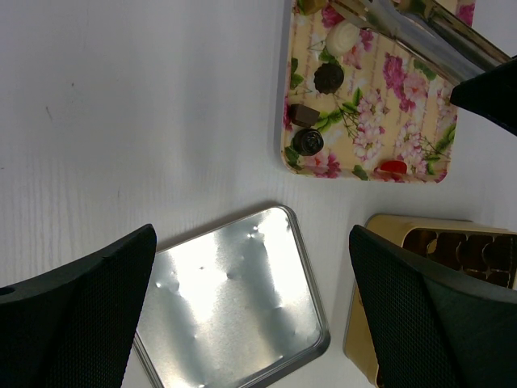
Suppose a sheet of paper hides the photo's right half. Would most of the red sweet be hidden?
yes

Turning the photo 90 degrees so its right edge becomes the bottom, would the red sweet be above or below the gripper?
below

